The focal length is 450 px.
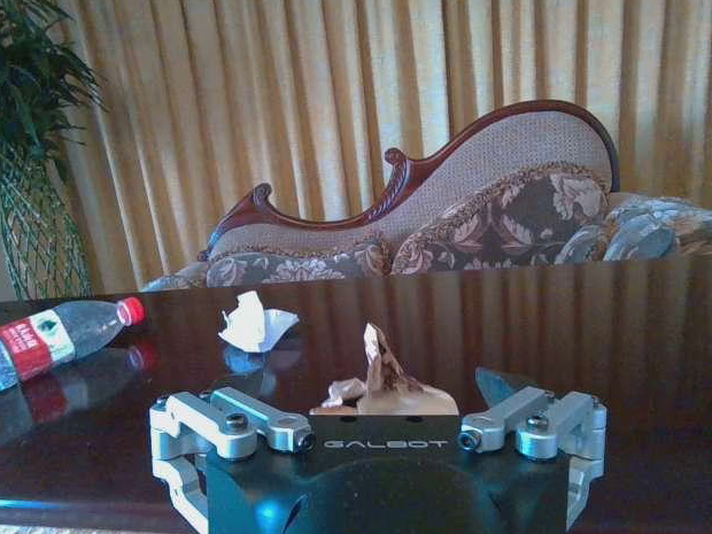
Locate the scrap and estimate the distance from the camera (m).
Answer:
[382, 384], 0.352 m

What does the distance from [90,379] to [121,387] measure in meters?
0.050

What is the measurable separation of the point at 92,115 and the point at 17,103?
32.09 inches

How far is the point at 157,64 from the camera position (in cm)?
235.0

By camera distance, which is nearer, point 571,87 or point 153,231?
point 571,87

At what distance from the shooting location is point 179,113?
7.871 feet

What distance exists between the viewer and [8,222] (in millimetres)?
1897

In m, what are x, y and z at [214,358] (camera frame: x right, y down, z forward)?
(-0.145, 0.094, 0.457)

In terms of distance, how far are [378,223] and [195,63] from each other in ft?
4.515

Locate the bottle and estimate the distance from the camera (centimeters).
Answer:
(56, 337), 46.1 centimeters

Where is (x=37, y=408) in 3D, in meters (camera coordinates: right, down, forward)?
(-0.292, 0.130, 0.402)

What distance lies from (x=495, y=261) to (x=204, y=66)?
181.7cm

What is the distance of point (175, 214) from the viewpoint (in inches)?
101.65

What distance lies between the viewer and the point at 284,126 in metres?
2.344

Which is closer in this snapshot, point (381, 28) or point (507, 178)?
point (507, 178)

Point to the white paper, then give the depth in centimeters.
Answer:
[254,323], 45.5 centimeters

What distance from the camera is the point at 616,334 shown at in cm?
40.8

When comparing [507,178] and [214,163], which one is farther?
[214,163]

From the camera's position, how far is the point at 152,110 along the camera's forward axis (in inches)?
95.44

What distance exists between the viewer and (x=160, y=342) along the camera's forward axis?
51.4 cm
